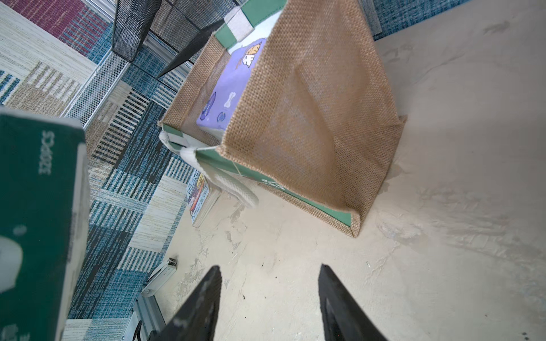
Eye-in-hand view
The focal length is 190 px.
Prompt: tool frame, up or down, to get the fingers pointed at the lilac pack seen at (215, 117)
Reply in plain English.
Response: In the gripper frame, pointing straight at the lilac pack seen at (215, 117) requires the gripper to move up.

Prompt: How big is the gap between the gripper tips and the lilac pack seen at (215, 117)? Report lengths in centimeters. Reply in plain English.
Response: The lilac pack seen at (215, 117) is located 23 centimeters from the end effector's fingertips.

